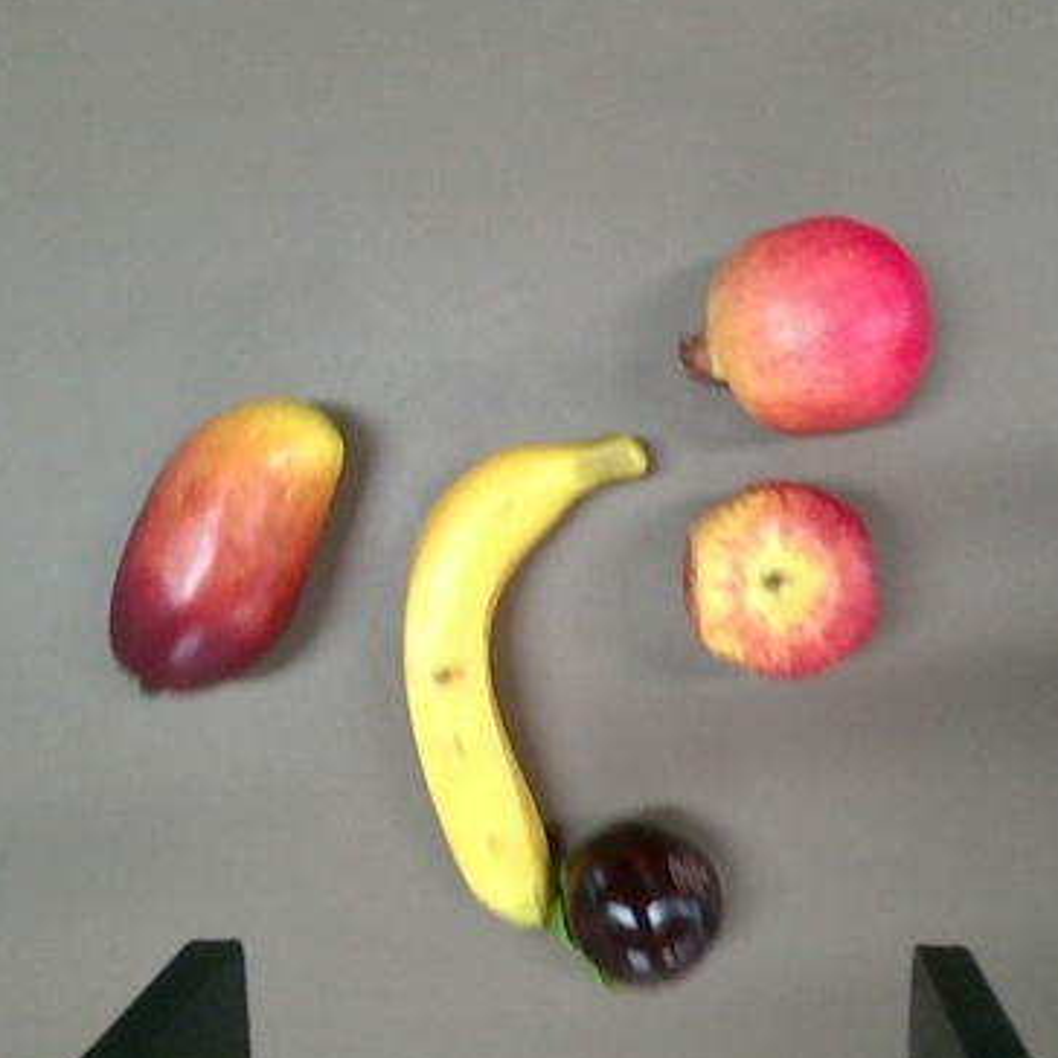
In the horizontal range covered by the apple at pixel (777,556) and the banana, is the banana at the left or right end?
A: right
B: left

B

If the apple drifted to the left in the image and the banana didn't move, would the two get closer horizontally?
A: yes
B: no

A

